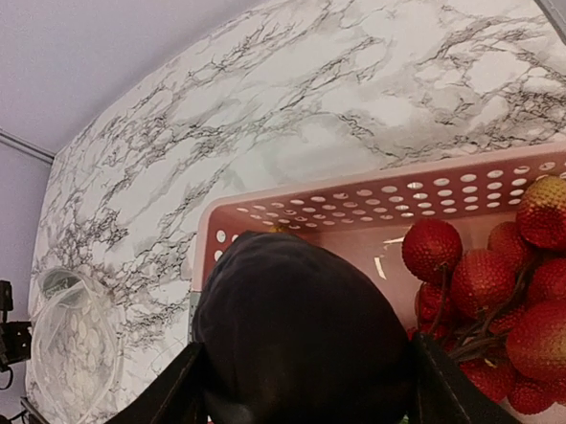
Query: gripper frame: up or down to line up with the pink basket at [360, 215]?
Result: down
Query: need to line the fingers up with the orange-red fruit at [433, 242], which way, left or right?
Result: right
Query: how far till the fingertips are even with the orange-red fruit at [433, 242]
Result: around 7.8 cm
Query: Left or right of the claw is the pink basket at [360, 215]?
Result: right
